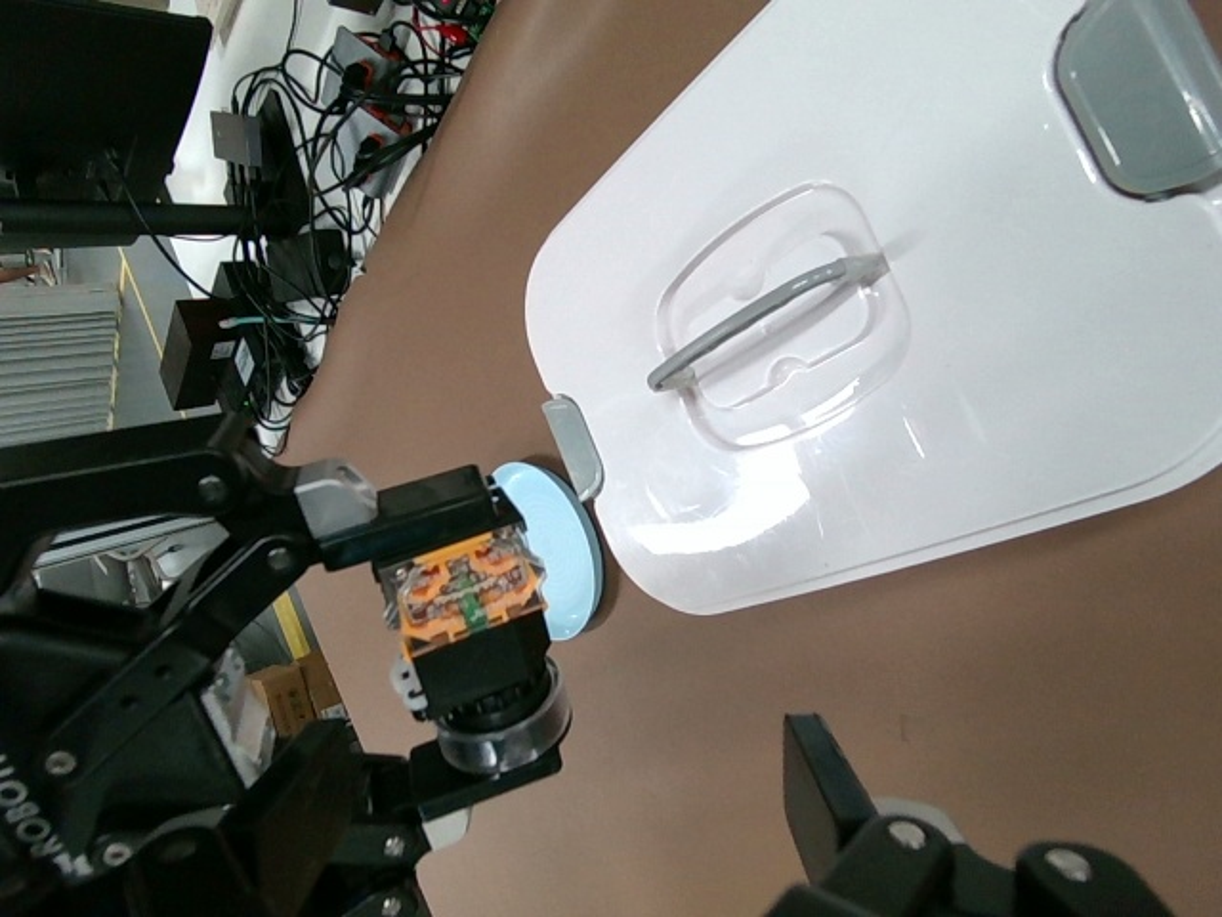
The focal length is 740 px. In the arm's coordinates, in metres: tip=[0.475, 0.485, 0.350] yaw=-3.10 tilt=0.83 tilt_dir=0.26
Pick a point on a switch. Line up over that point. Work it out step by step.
Switch: at (470, 612)
Going straight down, the gripper lands at: (949, 509)
Gap right in the picture ≈ -0.045 m
Gap up in the picture ≈ 0.011 m (measured in the arm's xy plane; from this camera angle, the point appears below the landing spot)
Picture right, in the arm's axes = (cos(yaw), sin(yaw)) = (cos(-3.10), sin(-3.10)) = (-0.999, -0.042)
Picture up, in the arm's axes = (-sin(yaw), cos(yaw)) = (0.042, -0.999)
Move = gap right * picture right + gap up * picture up = -0.045 * (-0.999, -0.042) + 0.011 * (0.042, -0.999) = (0.045, -0.009) m
New position = tip + move = (0.475, 0.485) + (0.045, -0.009) = (0.520, 0.476) m
Length of the move = sqrt(0.045^2 + (-0.009)^2) = 0.046 m
Already lined up (within 0.02 m)? 0.046 >= 0.02, so no
